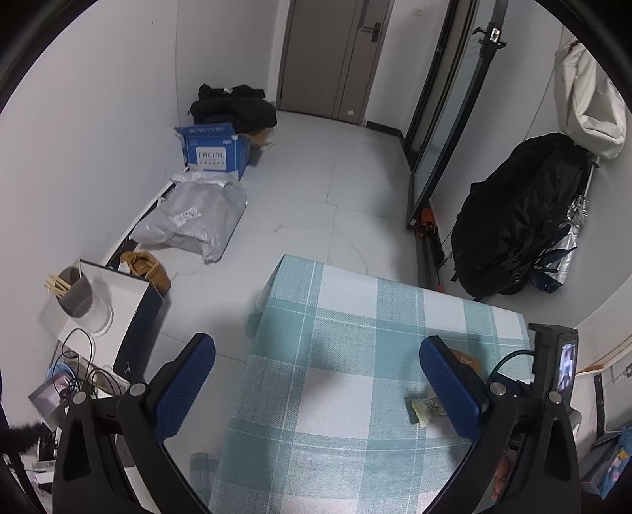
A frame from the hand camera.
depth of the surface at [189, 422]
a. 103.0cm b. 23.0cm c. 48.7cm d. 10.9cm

c

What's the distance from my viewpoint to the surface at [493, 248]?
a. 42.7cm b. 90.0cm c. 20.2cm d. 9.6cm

a

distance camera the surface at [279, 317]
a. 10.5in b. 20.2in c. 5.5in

a

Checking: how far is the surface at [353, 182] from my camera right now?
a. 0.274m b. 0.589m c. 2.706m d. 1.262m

d

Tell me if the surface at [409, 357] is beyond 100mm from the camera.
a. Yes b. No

a

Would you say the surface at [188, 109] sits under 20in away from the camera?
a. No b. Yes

a

